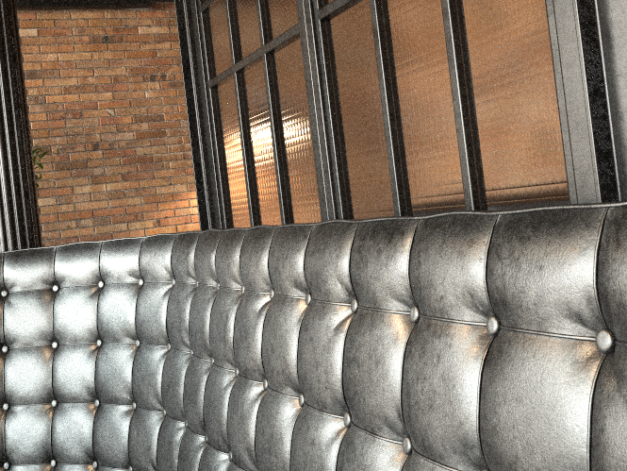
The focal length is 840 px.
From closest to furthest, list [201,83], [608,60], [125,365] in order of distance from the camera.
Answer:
[608,60] < [125,365] < [201,83]

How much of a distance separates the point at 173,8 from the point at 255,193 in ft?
16.5

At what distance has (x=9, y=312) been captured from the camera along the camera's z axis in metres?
2.64

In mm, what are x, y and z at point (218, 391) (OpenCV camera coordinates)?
(-208, 338, 1846)

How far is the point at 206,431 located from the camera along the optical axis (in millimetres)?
1904

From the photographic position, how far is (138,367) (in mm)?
2372

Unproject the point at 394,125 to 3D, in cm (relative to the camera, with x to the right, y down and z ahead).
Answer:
(20, -27, 203)

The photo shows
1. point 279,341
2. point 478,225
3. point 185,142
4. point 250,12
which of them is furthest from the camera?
point 185,142

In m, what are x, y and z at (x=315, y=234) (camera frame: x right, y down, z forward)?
(0.00, 0.00, 1.45)

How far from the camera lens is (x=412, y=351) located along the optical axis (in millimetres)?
1109

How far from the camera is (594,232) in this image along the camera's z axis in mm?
821

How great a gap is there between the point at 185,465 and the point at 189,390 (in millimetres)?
175

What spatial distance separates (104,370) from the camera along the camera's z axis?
2.47m

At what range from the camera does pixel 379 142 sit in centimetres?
212

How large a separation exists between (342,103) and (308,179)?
0.35m

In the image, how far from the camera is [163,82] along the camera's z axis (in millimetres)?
7489

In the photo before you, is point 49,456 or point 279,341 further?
point 49,456

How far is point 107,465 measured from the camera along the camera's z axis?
7.97ft

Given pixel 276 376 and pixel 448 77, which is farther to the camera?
pixel 448 77

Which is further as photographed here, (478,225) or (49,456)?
(49,456)

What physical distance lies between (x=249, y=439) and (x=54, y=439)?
1124 mm

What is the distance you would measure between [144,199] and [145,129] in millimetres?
624

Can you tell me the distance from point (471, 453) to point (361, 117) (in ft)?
4.37
